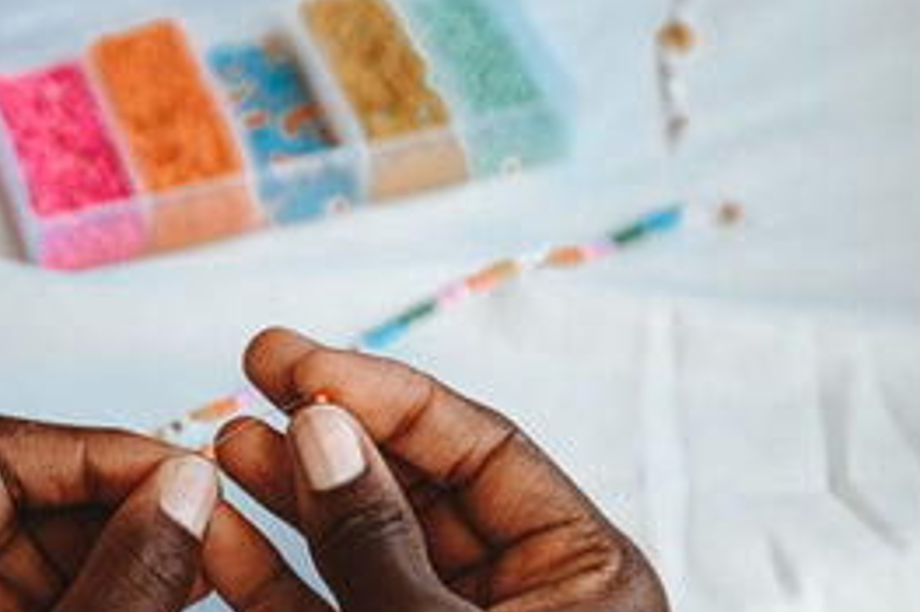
Query: 14 mm of clearance, enough for the pink bead compartment at (68, 166)? Answer in JSON.
Result: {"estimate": false}
Query: 50 mm of clearance, enough for the container compartment at (173, 134)? Answer in JSON.
Result: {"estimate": true}
Query: Could you estimate how far the container compartment at (173, 134) is from the camera, in mm? Answer in JSON.
Result: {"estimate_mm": 537}
